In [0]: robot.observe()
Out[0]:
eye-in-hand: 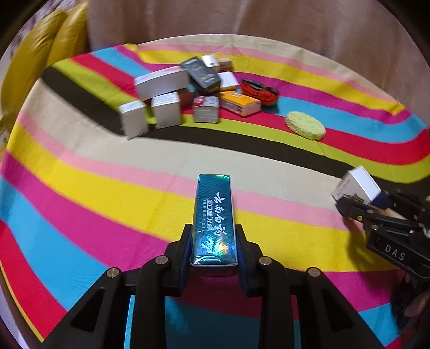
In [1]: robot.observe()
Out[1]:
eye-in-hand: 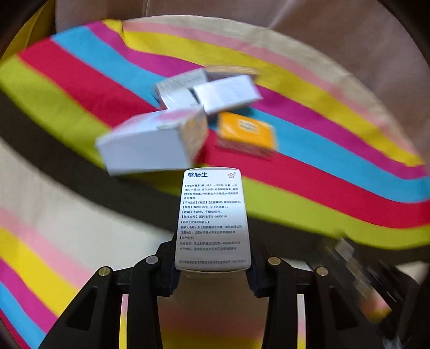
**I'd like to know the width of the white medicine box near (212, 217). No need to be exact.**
0.04 m

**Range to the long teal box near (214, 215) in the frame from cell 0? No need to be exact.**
0.11 m

